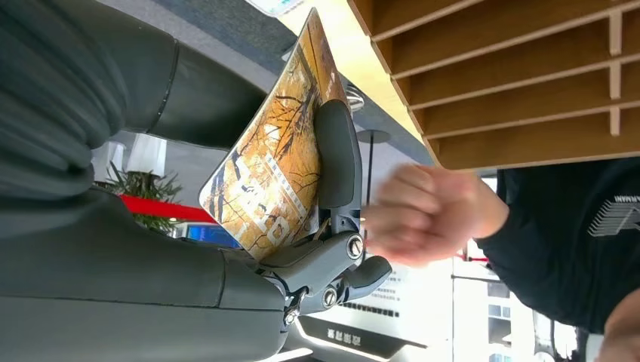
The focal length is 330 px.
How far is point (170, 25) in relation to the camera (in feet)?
4.97

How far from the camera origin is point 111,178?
2.91 metres

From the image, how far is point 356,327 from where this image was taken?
580.9cm

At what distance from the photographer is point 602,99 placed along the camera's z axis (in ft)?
0.52

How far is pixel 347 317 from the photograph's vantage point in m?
5.91

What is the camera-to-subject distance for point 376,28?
16.9 centimetres
